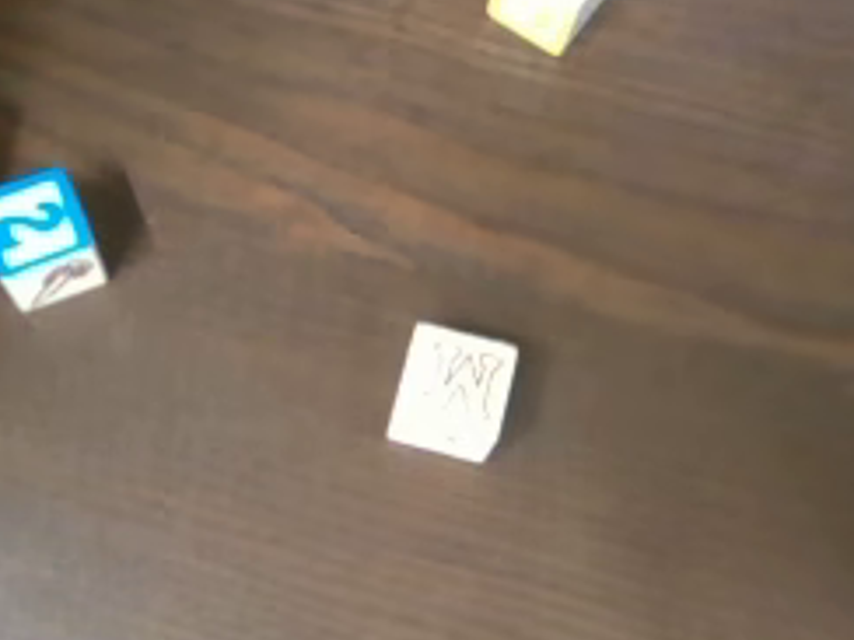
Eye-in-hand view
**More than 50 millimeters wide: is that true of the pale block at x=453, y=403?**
No

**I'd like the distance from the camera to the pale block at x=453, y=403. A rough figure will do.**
Approximately 324 millimeters.

